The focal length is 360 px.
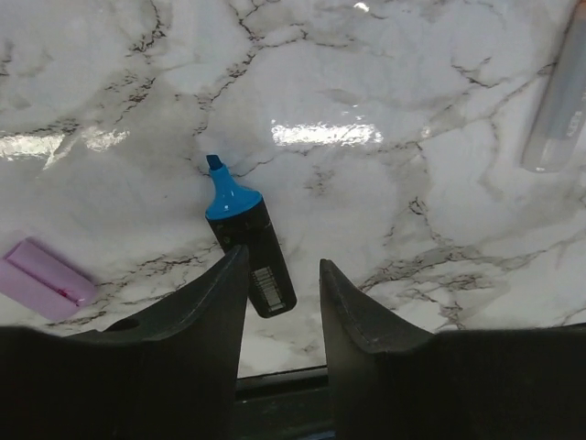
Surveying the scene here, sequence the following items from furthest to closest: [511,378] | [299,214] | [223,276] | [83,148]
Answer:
[299,214] → [83,148] → [223,276] → [511,378]

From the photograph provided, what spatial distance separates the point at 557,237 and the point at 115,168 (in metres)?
0.271

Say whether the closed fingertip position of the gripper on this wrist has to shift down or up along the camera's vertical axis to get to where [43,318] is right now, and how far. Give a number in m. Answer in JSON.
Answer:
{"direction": "down", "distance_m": 0.030}

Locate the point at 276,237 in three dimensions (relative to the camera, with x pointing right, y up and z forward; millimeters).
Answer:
(-9, -7, 181)

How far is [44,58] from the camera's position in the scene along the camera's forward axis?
129mm

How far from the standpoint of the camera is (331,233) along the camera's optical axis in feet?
0.647

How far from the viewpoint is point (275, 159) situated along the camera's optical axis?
0.169m

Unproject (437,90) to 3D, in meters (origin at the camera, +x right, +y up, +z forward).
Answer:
(0.067, 0.063, 0.168)

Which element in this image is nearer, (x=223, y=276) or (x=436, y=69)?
(x=223, y=276)

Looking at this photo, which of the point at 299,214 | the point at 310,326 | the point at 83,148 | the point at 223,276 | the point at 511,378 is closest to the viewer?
the point at 511,378

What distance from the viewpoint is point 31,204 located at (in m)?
0.155

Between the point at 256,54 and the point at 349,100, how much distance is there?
4.5 cm

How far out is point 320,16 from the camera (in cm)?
14.2

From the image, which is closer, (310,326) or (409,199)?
(409,199)

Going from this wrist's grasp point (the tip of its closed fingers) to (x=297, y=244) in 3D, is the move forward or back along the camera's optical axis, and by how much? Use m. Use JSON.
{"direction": "forward", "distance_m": 0.047}

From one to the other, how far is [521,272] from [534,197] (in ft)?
0.203

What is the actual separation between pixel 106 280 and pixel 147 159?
0.070m

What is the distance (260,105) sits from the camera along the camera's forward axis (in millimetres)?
155

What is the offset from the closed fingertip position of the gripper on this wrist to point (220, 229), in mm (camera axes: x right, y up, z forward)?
(-28, 16, 15)

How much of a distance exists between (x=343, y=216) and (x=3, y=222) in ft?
0.522

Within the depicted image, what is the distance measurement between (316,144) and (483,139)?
0.302ft

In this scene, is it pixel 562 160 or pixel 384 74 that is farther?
pixel 562 160

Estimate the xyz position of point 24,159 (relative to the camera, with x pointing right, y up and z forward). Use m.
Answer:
(-0.111, 0.026, 0.145)

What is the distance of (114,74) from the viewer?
137 millimetres

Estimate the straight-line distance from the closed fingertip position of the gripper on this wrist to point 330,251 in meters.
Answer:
0.061

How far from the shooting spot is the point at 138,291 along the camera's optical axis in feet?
0.621

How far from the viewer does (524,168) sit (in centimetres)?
20.3
